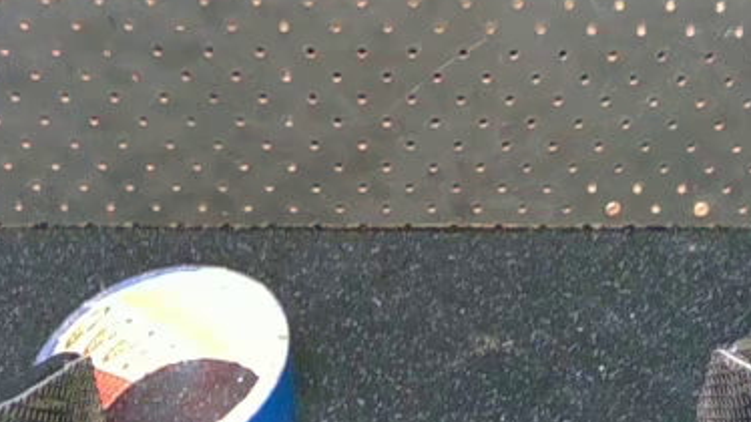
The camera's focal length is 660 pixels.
To head to the tape roll near (175, 384), should the pegboard near (406, 15) move down or up in the image? Answer: Down.
gripper needs to line up with the tape roll near (175, 384). which way should it move sideways, left or right? Answer: Left.
Is the tape roll near (175, 384) positioned on the right or on the left of the pegboard near (406, 15), as seen in the image? Answer: Left.
